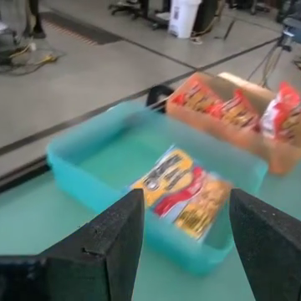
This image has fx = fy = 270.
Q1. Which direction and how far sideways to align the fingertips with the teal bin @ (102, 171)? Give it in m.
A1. It's 0.103 m to the left.

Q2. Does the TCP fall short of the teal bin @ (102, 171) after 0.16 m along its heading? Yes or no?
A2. Yes.

